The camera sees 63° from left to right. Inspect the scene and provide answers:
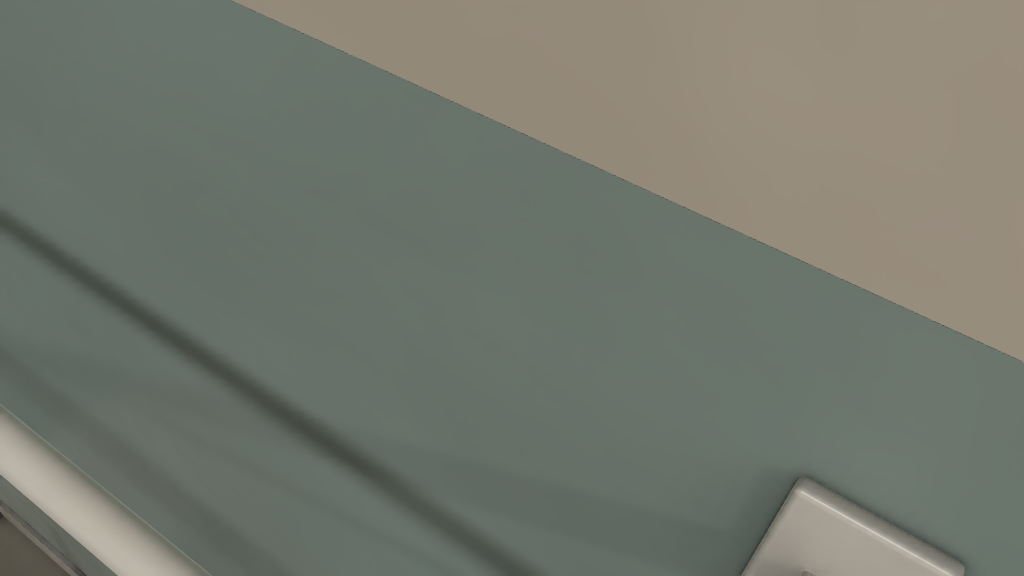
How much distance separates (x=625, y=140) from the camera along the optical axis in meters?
0.174

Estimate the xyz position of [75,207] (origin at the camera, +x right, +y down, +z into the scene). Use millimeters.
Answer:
(-199, -37, 381)

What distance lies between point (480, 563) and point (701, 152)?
0.792ft

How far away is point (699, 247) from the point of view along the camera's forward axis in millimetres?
179

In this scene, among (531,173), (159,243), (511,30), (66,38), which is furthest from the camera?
(159,243)

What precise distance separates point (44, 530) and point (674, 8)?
1.378 m

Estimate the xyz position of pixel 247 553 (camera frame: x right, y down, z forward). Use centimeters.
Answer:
(-18.6, 18.6, 58.4)

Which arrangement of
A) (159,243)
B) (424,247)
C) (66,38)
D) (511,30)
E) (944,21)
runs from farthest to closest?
(159,243) → (66,38) → (424,247) → (511,30) → (944,21)

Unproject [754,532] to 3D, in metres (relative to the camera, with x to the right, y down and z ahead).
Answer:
(0.066, 0.067, 0.228)

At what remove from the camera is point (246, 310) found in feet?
1.108

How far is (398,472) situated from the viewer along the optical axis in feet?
1.134

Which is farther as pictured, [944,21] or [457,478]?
[457,478]

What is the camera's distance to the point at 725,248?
6.90 inches

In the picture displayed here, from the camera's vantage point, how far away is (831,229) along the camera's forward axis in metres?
0.158

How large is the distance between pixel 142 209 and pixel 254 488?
0.205m

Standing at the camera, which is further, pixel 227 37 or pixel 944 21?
pixel 227 37

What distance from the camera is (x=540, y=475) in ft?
0.912

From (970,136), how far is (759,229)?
0.143ft

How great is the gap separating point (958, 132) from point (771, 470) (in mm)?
103

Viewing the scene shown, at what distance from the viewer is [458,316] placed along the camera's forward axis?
0.820 feet

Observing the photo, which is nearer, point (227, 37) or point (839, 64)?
point (839, 64)

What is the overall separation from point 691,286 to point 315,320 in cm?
16.5

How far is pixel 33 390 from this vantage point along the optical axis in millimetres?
680
